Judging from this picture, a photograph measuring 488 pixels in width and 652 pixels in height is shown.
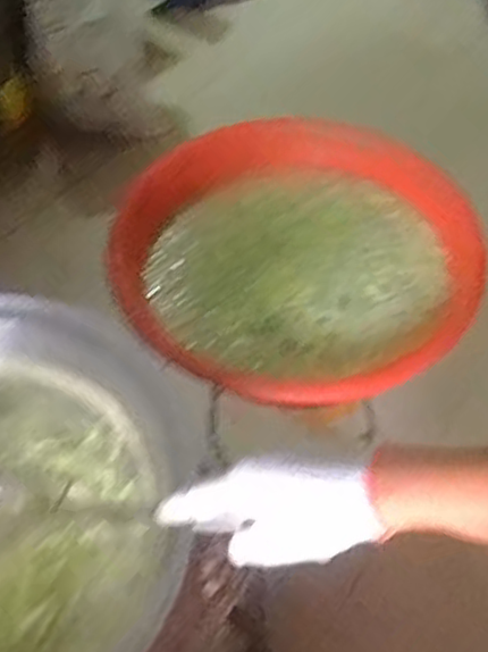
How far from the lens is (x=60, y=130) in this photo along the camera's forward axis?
7.090ft

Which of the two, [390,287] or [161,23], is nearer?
[390,287]

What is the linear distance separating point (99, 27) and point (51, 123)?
30.4 cm

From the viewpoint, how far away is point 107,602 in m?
0.691

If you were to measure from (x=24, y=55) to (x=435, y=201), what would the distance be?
134.5cm

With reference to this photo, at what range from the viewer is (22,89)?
6.806 feet

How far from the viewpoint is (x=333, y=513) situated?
479 mm

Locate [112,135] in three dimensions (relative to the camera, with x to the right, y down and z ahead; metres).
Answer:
(-0.394, -0.575, 2.231)

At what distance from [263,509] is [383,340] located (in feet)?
2.195

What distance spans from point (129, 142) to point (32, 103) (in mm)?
300

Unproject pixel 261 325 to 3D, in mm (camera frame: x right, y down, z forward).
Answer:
(28, -2, 1134)

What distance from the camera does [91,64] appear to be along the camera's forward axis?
2.110m

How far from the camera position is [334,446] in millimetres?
1594

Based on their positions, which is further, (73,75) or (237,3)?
(237,3)

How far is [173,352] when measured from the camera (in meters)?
1.021

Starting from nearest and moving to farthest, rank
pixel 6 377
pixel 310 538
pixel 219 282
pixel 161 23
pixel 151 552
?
pixel 310 538 → pixel 151 552 → pixel 6 377 → pixel 219 282 → pixel 161 23

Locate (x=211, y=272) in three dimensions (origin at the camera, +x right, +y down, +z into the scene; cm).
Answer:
(-4.9, -8.4, 114.6)

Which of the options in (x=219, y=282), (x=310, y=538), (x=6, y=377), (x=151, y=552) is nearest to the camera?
(x=310, y=538)

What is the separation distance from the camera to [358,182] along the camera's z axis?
1245mm

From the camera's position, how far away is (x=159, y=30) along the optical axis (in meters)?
2.458

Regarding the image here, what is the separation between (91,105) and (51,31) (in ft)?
0.757

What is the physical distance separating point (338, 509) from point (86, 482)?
1.139ft

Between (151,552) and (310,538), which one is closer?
(310,538)
